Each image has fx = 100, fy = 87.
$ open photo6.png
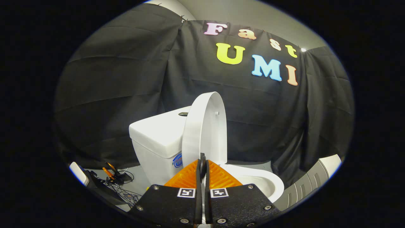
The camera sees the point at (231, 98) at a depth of 975 millimetres.
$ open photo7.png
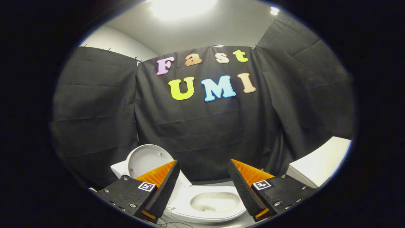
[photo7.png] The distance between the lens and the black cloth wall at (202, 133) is 1086 millimetres.
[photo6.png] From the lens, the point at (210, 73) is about 945 millimetres away.
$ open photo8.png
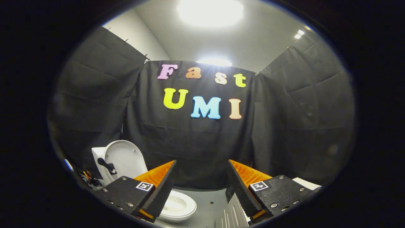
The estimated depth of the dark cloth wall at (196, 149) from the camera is 1114 millimetres.
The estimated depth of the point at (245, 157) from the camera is 1045 millimetres.
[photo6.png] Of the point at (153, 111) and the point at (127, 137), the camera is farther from the point at (153, 111).
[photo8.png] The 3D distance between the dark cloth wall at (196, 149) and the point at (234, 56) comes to 2709 millimetres.
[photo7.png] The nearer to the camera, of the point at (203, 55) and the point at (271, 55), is the point at (271, 55).
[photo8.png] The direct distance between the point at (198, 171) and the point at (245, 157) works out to 578 millimetres.
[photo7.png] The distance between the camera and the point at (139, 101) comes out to 1108 millimetres.
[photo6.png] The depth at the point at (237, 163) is 1020 millimetres.
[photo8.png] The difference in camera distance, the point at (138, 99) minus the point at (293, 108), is 484 millimetres.
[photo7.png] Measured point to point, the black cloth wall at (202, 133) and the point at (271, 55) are 1346 millimetres apart.
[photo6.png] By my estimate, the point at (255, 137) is 1009 millimetres from the camera.
